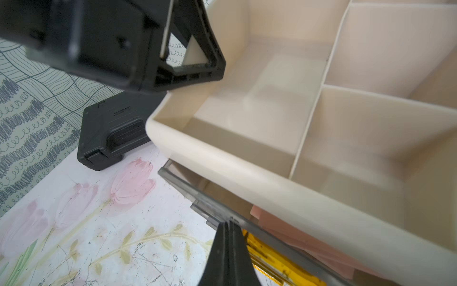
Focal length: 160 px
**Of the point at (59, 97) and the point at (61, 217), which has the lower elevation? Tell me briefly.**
The point at (61, 217) is lower.

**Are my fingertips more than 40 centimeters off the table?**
no

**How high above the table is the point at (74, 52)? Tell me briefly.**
It's 30.2 centimeters up.

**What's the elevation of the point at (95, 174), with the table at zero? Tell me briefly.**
It's 0.0 centimeters up.

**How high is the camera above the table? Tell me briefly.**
It's 32.1 centimeters up.

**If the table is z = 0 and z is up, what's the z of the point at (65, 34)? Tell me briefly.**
Its height is 30.6 centimeters.

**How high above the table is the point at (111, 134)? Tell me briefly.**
Its height is 5.7 centimeters.

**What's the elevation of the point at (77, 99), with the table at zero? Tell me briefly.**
It's 7.2 centimeters up.

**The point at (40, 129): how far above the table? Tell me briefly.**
It's 7.1 centimeters up.

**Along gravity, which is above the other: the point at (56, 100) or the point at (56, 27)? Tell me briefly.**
The point at (56, 27) is higher.

